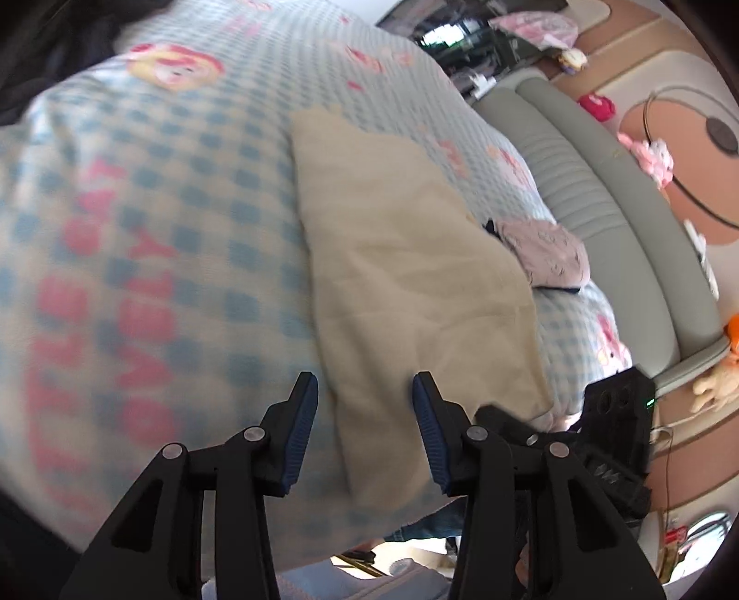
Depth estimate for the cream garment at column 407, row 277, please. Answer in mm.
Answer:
approximately 164 millimeters
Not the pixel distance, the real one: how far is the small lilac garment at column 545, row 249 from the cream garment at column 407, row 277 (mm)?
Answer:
approximately 372 millimeters
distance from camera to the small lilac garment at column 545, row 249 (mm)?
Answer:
approximately 398 millimeters
